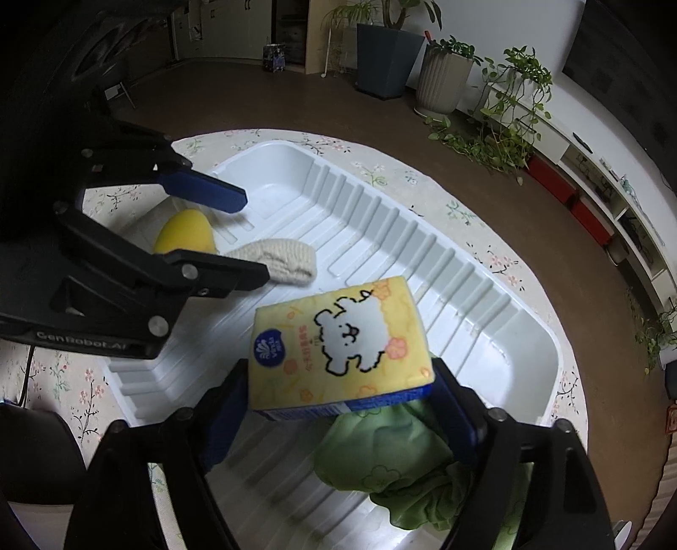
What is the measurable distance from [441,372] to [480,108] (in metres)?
1.653

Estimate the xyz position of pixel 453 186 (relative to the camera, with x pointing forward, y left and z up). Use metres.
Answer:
(0.948, -0.483, 0.451)

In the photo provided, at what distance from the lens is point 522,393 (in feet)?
0.402

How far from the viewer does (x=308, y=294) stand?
0.155m

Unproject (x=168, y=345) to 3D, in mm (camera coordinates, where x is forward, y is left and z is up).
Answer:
(130, 103, -31)

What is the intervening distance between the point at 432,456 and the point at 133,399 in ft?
0.448

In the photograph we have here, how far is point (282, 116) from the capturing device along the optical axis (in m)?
1.143

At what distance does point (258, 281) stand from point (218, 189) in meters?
0.064

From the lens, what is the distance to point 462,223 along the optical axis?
0.196m

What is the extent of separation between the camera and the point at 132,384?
0.316 feet

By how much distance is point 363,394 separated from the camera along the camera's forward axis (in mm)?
88

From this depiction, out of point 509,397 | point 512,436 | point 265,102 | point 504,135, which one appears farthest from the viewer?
point 265,102

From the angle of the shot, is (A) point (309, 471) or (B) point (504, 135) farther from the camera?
(B) point (504, 135)

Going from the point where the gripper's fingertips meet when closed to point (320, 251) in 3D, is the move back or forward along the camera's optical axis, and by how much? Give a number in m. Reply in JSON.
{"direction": "forward", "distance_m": 0.040}

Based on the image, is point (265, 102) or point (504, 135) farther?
point (265, 102)

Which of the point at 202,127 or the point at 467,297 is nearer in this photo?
the point at 467,297

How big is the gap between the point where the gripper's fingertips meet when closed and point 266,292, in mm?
63

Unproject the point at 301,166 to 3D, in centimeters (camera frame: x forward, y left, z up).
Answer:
(18.1, 2.9, 9.8)

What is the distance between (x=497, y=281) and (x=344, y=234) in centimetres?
10.6

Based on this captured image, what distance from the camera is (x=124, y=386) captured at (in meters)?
0.091

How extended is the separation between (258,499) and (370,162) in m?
0.268

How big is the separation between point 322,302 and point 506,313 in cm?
11.5

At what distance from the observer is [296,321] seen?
0.352ft

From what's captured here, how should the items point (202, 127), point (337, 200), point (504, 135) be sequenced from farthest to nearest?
point (202, 127) > point (504, 135) > point (337, 200)

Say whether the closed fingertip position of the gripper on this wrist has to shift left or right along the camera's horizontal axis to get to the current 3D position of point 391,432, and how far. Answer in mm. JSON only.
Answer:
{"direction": "right", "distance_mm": 19}

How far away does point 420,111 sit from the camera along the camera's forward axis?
1229 mm

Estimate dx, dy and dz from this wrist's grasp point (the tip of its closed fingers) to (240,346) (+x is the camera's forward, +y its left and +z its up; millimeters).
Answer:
(7, 56, 7)
